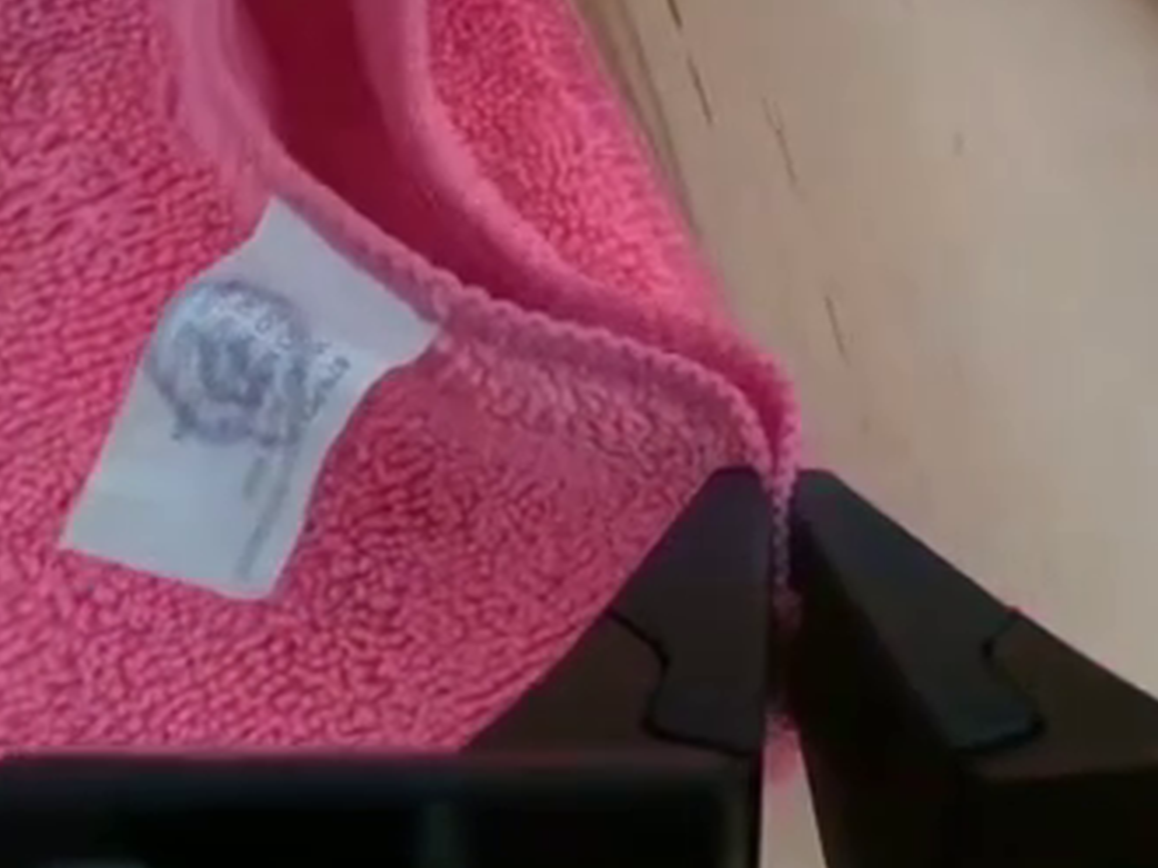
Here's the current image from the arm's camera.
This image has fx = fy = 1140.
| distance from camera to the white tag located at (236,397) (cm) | 11.7 |
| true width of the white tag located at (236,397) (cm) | 2.1 |
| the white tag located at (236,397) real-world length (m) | 0.039 |
